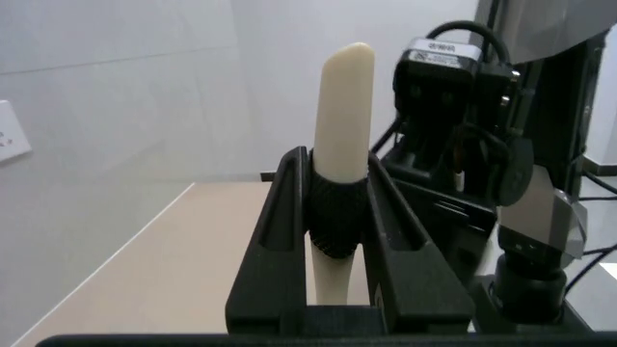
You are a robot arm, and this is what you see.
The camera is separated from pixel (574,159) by three hundred seventeen millimetres.
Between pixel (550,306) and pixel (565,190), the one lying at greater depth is pixel (550,306).
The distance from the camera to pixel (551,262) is three hundred sixty-three millimetres.
